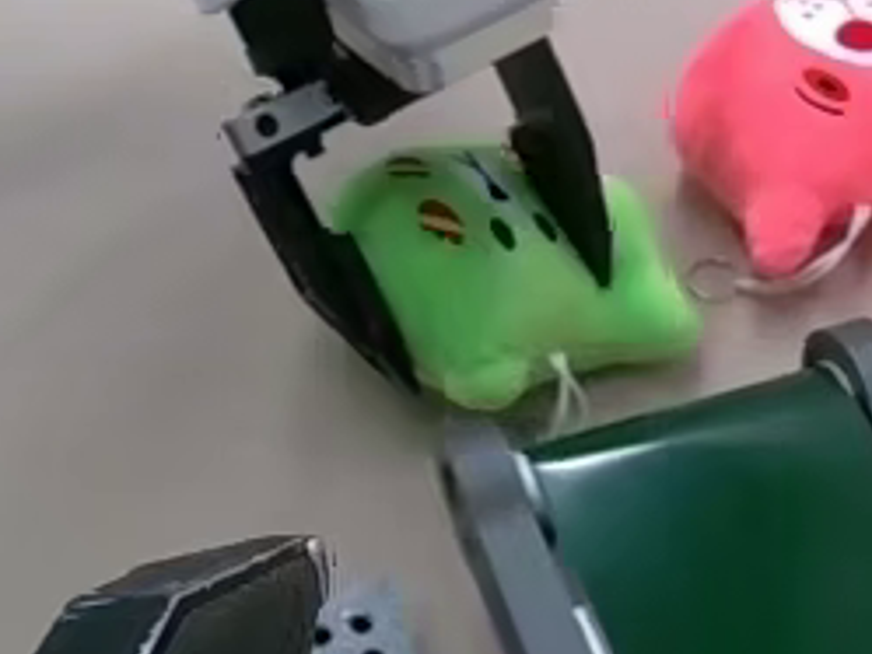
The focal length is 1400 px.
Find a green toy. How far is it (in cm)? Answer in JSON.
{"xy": [495, 302], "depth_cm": 36.4}
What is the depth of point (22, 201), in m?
0.41
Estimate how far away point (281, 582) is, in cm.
9.4
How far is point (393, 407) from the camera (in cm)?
38.7
